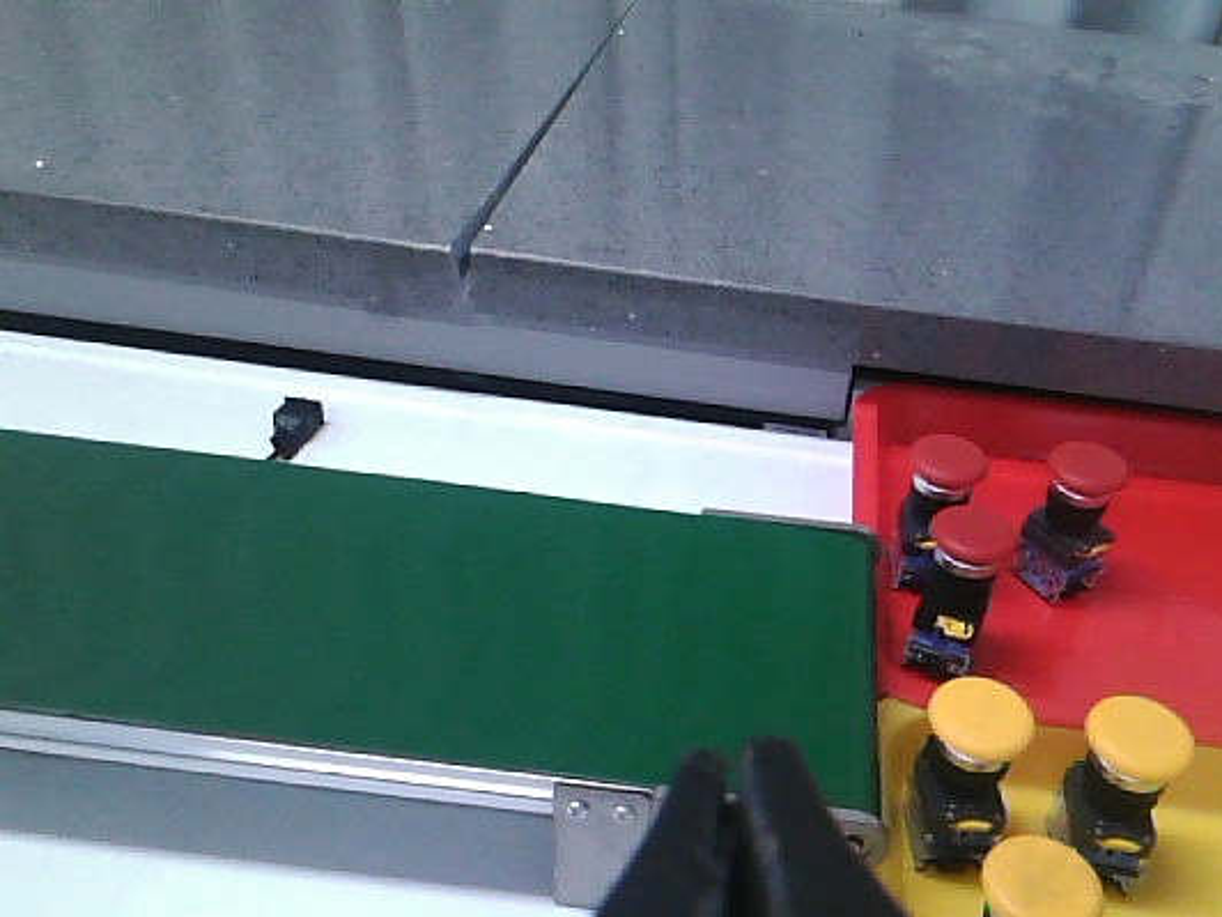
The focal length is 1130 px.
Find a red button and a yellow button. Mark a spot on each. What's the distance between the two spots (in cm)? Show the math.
Red button: at (947, 460), depth: about 53.0 cm
Yellow button: at (981, 718), depth: about 40.8 cm
Offset in the image plane: about 10.0 cm
Depth offset = 53.0 - 40.8 = 12.2 cm
Straight-line distance = sqrt(offset in the image plane^2 + depth offset^2) = sqrt(10.0^2 + 12.2^2) = 15.8 cm
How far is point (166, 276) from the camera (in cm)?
64.8
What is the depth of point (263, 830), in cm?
42.4
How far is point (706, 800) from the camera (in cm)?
9.9
